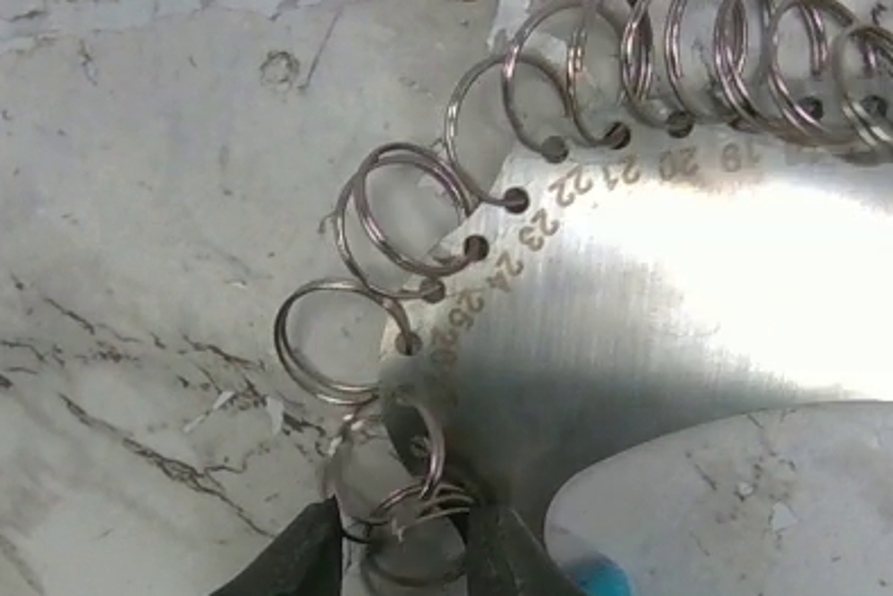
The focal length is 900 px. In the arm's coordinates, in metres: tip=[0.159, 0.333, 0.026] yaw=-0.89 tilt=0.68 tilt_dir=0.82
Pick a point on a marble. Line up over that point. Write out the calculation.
Marble: pixel (46, 112)
Spot straight below the gripper: (413, 501)
Gap right in the picture ≈ -0.061 m
Gap up in the picture ≈ 0.068 m
Picture right, in the arm's axes = (cos(yaw), sin(yaw)) = (cos(-0.89), sin(-0.89)) = (0.629, -0.777)
Picture up, in the arm's axes = (-sin(yaw), cos(yaw)) = (0.777, 0.629)
Move = gap right × picture right + gap up × picture up = -0.061 × (0.629, -0.777) + 0.068 × (0.777, 0.629) = (0.014, 0.090) m
Goal = tip + move = (0.159, 0.333) + (0.014, 0.090) = (0.173, 0.423) m
Length of the move = √(0.014² + 0.090²) = 0.091 m
Lined up before moving (within 0.02 m)? 0.091 ≥ 0.02, so no
